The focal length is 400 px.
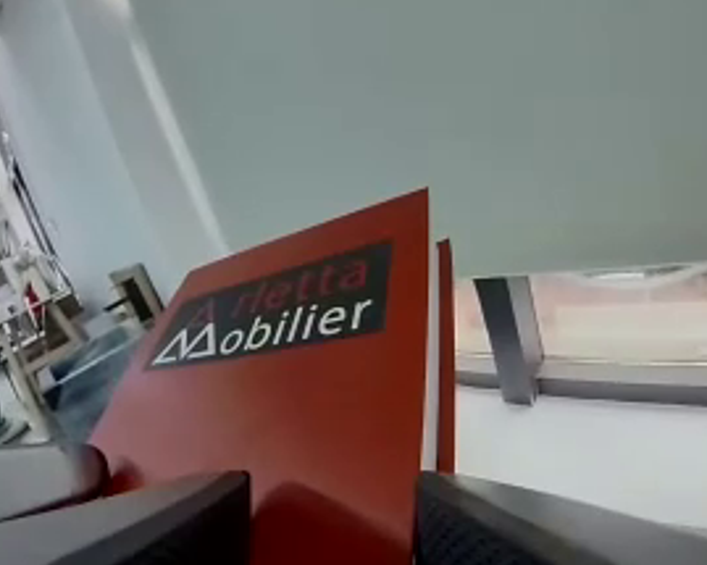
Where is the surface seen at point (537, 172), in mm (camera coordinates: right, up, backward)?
(304, 180, -617)

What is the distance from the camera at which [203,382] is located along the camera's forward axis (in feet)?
0.497

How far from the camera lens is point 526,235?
68.0 cm

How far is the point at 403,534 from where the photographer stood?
10.3cm

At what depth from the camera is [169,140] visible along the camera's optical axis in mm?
1234

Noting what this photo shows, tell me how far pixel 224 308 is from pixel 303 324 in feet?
0.160

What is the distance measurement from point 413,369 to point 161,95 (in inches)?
55.49

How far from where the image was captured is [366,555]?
0.103 metres

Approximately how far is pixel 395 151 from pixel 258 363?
695 mm

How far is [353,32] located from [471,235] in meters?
0.453

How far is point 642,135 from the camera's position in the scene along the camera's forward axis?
49.3 centimetres

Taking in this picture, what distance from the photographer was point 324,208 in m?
0.962

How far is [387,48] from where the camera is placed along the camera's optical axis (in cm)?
67.1

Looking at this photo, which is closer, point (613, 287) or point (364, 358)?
point (364, 358)

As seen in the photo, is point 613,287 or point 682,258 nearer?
point 682,258

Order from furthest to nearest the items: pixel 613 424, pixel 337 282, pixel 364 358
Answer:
pixel 613 424
pixel 337 282
pixel 364 358

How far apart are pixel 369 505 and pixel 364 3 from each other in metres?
0.796

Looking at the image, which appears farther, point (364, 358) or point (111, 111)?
point (111, 111)

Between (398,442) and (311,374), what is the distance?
0.039 meters

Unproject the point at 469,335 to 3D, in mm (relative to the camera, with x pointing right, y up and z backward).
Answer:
(329, -150, -1114)

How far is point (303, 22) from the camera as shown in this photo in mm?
746

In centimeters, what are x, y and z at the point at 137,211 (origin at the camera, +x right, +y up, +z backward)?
(-72.6, 24.1, -122.4)

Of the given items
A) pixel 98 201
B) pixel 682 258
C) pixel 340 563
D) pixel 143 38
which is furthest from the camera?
pixel 98 201
